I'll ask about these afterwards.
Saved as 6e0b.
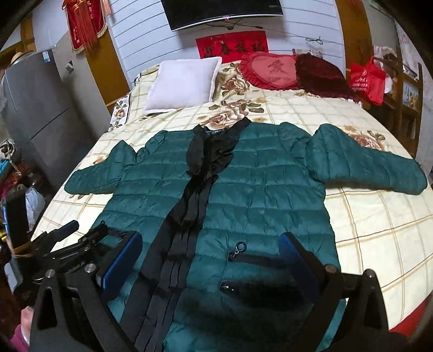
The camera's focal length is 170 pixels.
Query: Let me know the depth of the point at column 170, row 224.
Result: 249 millimeters
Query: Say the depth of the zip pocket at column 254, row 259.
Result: 189 millimeters
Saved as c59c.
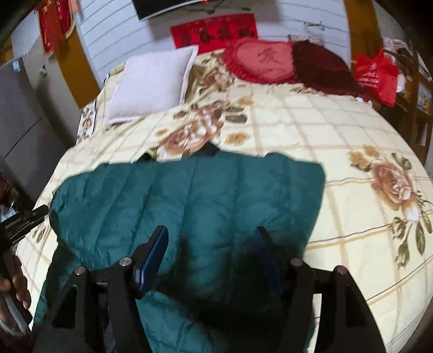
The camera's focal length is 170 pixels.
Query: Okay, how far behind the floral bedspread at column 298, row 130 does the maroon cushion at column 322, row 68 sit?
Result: 239 millimeters
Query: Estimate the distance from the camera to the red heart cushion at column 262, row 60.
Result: 638 millimeters
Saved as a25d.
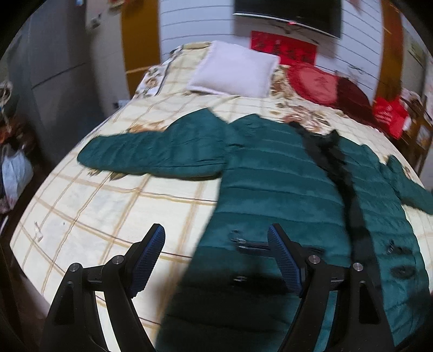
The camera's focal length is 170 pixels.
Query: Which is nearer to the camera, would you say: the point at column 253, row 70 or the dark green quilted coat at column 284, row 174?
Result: the dark green quilted coat at column 284, row 174
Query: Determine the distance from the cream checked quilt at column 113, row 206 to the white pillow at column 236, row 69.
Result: 772 millimeters
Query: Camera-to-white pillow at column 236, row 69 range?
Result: 671 millimeters
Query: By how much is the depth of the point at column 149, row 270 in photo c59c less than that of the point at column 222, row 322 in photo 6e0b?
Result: 61 millimeters
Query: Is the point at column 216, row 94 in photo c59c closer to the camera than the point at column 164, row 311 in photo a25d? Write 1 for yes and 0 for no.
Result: 0
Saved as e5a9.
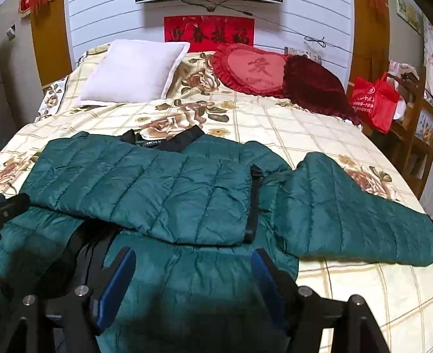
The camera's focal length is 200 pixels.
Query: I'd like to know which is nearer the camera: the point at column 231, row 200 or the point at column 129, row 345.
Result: the point at column 129, row 345
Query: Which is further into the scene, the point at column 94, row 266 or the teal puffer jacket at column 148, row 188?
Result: the teal puffer jacket at column 148, row 188
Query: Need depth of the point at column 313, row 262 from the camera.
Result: 206 millimeters
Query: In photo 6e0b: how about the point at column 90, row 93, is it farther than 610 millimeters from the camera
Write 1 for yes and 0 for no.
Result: 1
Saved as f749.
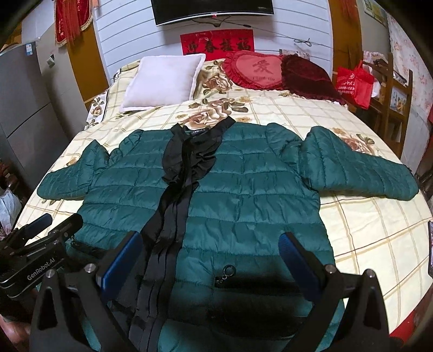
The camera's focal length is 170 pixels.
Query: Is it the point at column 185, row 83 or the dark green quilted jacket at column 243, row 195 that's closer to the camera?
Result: the dark green quilted jacket at column 243, row 195
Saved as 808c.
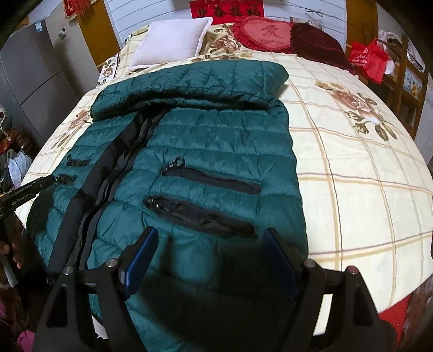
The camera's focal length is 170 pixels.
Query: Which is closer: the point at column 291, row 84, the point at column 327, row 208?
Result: the point at column 327, row 208
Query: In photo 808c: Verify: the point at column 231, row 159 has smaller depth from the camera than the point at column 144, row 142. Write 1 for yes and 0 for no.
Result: 1
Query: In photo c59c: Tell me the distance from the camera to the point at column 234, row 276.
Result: 131 millimeters
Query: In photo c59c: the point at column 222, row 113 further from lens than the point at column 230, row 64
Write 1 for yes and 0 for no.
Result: 0
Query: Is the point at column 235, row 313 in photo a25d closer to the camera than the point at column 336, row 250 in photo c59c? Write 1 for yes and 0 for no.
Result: 1
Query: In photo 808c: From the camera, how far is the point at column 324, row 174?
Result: 172 millimeters
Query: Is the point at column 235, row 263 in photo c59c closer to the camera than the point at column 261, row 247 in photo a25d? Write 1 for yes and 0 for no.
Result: 1
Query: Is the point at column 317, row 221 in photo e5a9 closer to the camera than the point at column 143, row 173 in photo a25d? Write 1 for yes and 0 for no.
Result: 1
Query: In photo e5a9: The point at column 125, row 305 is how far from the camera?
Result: 135 millimeters
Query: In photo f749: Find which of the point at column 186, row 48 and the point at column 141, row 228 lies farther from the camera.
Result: the point at column 186, row 48
